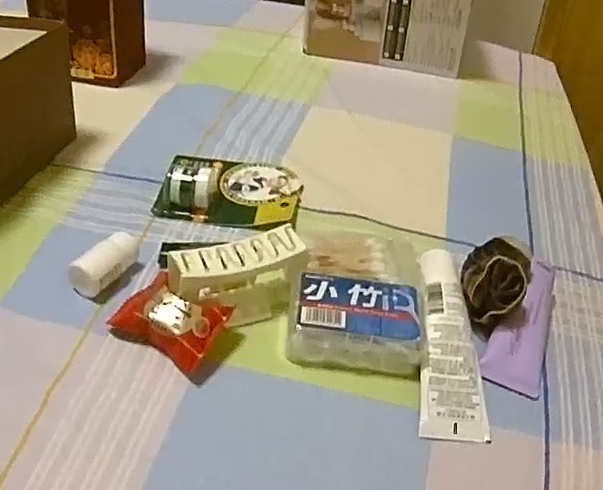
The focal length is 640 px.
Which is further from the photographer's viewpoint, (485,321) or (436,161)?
(436,161)

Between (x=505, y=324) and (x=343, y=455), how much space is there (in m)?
0.158

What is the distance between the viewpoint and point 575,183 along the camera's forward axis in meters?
0.583

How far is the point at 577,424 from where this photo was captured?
37.7 cm

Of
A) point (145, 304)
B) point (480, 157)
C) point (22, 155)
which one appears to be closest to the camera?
point (145, 304)

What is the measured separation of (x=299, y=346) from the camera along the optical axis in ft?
1.239

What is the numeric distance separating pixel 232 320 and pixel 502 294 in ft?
0.586

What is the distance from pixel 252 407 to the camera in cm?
36.0

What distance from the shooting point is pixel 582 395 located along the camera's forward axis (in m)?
0.396

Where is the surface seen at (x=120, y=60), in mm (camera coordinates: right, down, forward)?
(-178, -194, 624)

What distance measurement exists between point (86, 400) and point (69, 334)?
0.053 m

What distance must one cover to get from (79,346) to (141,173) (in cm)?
19.5

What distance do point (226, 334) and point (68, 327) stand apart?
0.101m

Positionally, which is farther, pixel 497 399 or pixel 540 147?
pixel 540 147

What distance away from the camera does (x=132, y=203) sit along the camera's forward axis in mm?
495

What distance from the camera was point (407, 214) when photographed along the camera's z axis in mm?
519

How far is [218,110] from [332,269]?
246 mm

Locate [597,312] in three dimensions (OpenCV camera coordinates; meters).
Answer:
(0.230, 0.043, 0.457)

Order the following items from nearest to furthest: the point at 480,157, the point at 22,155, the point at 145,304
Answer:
the point at 145,304, the point at 22,155, the point at 480,157

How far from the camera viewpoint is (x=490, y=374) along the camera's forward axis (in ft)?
1.310

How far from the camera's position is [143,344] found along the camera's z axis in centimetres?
38.3

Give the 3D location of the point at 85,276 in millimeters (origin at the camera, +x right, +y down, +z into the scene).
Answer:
(-138, 19, 396)

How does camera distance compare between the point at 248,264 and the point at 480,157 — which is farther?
the point at 480,157
